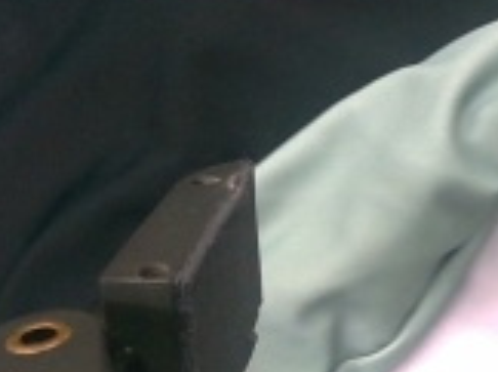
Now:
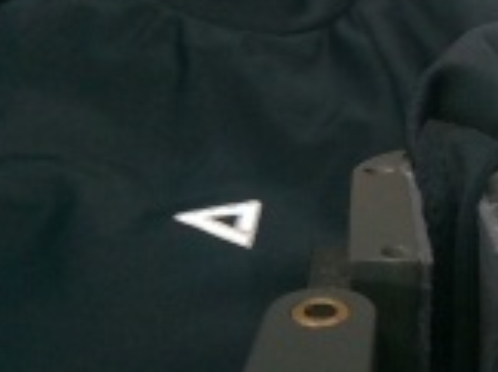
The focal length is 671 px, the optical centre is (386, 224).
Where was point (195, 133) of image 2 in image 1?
out of view
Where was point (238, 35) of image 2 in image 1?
out of view
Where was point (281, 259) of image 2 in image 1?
out of view
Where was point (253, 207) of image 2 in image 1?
out of view
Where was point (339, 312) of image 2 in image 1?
on the gripper
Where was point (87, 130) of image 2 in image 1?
out of view
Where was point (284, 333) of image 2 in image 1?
on the gripper
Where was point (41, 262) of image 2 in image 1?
out of view
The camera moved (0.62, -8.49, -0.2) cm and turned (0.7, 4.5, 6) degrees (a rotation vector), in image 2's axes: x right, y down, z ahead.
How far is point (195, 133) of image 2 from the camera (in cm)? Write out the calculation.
Same point in image 1: out of view, so can't triangulate
Depth by eye ≈ 20.8 cm
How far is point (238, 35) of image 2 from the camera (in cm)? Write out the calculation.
Same point in image 1: out of view, so can't triangulate
Depth by eye ≈ 21.7 cm
